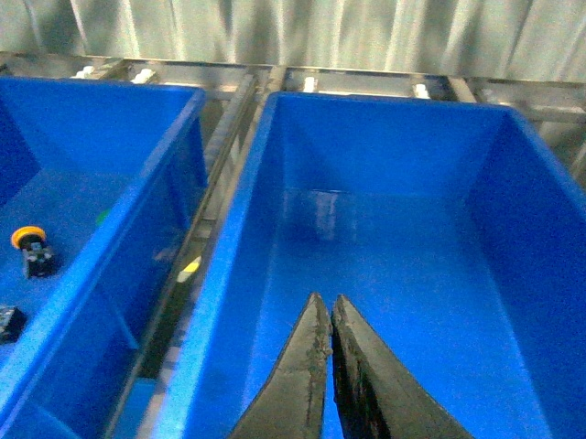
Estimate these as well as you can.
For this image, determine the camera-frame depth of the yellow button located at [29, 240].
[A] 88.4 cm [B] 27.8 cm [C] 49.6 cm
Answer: [C] 49.6 cm
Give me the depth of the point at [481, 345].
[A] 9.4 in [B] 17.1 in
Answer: [B] 17.1 in
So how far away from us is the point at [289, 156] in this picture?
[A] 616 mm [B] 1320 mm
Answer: [A] 616 mm
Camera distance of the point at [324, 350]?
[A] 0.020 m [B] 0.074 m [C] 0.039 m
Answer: [B] 0.074 m
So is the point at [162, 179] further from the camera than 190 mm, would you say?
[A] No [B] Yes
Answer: [B] Yes
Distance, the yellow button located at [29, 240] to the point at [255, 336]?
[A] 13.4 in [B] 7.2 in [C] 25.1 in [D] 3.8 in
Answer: [A] 13.4 in
